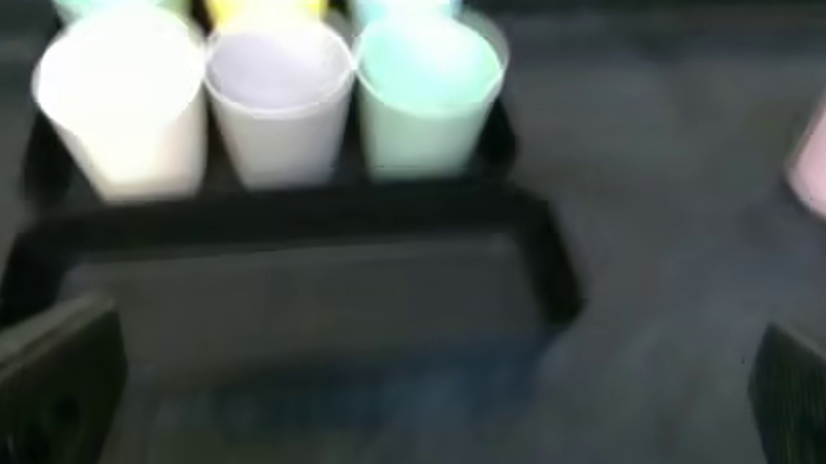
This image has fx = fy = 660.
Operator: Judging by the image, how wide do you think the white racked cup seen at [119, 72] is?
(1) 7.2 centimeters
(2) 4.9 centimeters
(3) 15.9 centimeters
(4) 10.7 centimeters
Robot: (1)
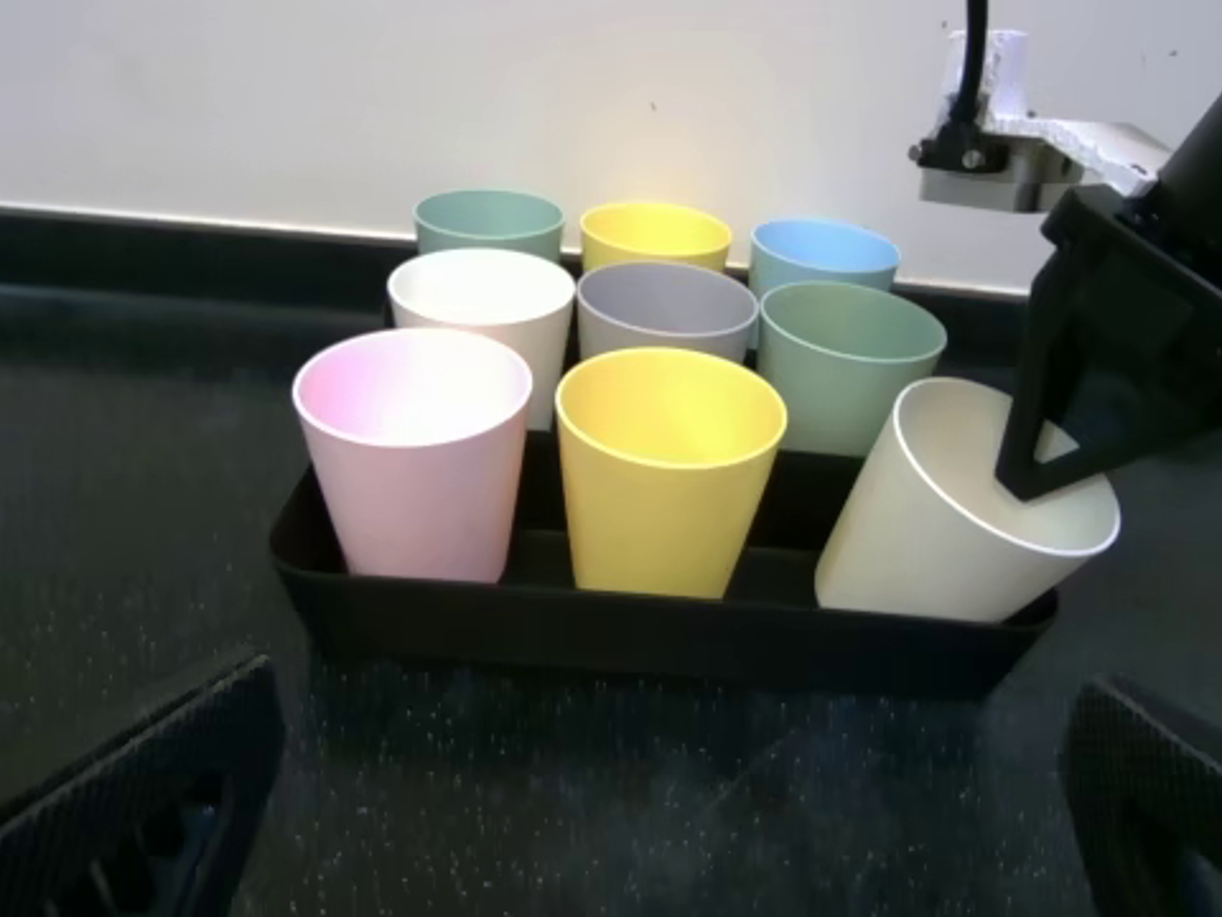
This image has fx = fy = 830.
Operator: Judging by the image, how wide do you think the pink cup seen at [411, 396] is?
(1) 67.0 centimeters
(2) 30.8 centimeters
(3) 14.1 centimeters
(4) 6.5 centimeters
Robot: (4)
